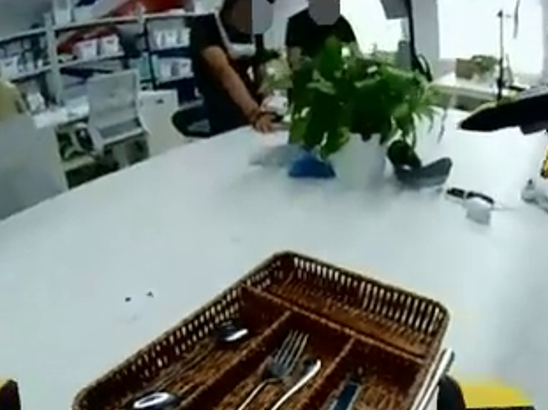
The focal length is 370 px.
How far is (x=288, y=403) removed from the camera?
13.41 inches

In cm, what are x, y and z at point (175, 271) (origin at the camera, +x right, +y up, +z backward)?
(-15.6, -10.7, -57.1)

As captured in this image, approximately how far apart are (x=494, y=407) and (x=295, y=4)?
252.62 inches

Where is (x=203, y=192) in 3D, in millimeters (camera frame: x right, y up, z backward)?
(-167, 30, -876)

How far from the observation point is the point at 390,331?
1.406 feet

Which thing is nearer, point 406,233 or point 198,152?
point 406,233

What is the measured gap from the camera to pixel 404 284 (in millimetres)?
524

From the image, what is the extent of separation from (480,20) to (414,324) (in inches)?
208.03

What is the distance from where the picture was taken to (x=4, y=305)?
47.7 cm

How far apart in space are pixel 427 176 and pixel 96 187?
86.5 centimetres

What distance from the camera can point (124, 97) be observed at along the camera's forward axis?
99.20 inches

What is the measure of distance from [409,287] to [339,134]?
385 mm

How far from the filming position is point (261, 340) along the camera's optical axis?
37.8 centimetres

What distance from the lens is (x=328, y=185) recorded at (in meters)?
0.877

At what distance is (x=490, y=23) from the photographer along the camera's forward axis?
399.0 centimetres

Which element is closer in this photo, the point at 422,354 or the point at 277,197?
the point at 422,354

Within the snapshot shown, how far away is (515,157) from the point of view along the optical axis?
108.1 centimetres

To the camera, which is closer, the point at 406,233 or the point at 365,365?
the point at 365,365

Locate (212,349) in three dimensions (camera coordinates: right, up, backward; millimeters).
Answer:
(-69, -170, -411)

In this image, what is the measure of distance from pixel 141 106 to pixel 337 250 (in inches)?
101.77

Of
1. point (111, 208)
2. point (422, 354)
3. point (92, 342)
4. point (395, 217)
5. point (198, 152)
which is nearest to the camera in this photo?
point (422, 354)

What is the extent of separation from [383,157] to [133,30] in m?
3.339

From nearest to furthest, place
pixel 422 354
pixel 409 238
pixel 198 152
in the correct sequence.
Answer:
pixel 422 354 → pixel 409 238 → pixel 198 152
